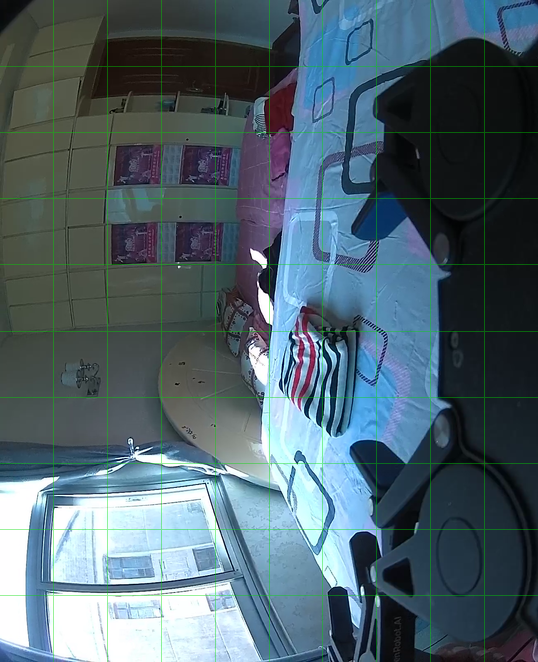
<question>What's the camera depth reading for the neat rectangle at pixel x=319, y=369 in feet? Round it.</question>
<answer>around 2 ft</answer>
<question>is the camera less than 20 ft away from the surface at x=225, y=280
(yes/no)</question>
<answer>yes</answer>
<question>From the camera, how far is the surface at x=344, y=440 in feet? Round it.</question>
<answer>around 2 ft</answer>
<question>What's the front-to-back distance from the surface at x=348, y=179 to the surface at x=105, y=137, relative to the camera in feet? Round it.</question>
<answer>around 5 ft</answer>
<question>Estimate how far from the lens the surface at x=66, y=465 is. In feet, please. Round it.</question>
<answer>around 4 ft</answer>
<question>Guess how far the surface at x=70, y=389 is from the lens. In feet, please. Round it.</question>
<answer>around 6 ft</answer>
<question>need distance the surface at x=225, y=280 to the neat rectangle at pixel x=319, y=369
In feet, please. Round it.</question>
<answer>around 8 ft</answer>
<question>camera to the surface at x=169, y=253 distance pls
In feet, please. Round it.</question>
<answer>around 9 ft</answer>
